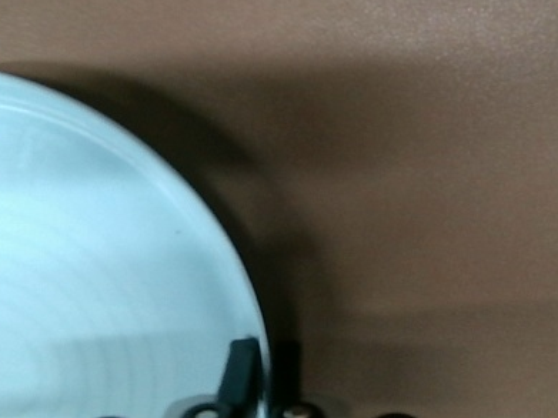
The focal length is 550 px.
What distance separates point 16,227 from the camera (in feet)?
0.562

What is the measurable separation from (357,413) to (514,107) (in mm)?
100

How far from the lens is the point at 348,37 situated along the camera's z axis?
0.141 m

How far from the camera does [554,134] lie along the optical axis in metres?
0.140

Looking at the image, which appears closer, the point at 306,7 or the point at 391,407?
the point at 306,7

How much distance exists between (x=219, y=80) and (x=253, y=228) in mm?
43

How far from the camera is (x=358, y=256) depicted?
0.516 ft

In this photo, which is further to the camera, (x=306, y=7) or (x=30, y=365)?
(x=30, y=365)

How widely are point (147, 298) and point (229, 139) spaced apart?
5.7 cm

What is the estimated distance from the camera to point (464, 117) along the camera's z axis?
0.142 meters

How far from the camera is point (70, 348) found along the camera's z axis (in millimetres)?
182

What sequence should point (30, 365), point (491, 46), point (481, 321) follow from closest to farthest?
point (491, 46), point (481, 321), point (30, 365)

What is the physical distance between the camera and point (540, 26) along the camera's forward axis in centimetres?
13.3

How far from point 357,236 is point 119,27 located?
87 mm

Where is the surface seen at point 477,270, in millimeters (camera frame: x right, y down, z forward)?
(55, 17, 153)

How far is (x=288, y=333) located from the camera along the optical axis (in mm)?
167

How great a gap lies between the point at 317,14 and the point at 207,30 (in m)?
0.030

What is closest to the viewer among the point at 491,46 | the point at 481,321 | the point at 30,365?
the point at 491,46

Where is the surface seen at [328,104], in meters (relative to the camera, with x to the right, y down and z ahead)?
(0.013, -0.028, 0.147)

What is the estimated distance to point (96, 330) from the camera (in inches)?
7.03

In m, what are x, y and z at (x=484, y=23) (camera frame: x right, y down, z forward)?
(0.052, -0.047, 0.135)
